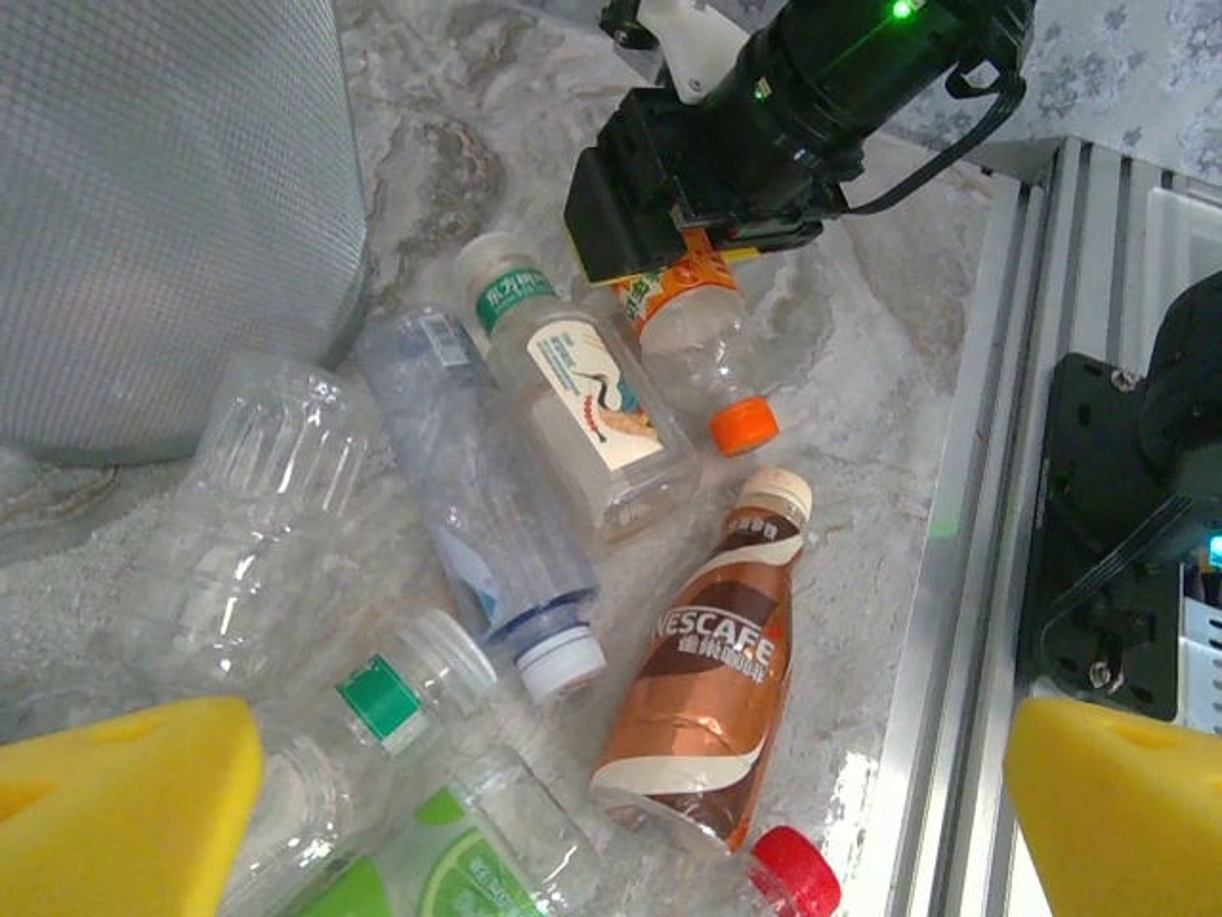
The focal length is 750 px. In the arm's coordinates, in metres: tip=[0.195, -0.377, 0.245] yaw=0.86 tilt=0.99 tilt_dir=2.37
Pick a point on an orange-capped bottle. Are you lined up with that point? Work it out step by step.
Orange-capped bottle: pixel (697, 335)
Going straight down, the gripper lands at: (576, 843)
Error right in the image ≈ 0.050 m
Error up in the image ≈ 0.220 m
Image right, in the arm's axes = (cos(yaw), sin(yaw)) = (cos(0.86), sin(0.86)) = (0.652, 0.758)
Image up, in the arm's axes = (-sin(yaw), cos(yaw)) = (-0.758, 0.652)
Move = error right × image right + error up × image up = 0.050 × (0.652, 0.758) + 0.220 × (-0.758, 0.652) = (-0.134, 0.181) m
Target = tip + move = (0.195, -0.377) + (-0.134, 0.181) = (0.061, -0.196) m
Length of the move = √((-0.134)² + 0.181²) = 0.225 m
Lined up (within 0.02 m)? 0.225 ≥ 0.02, so no
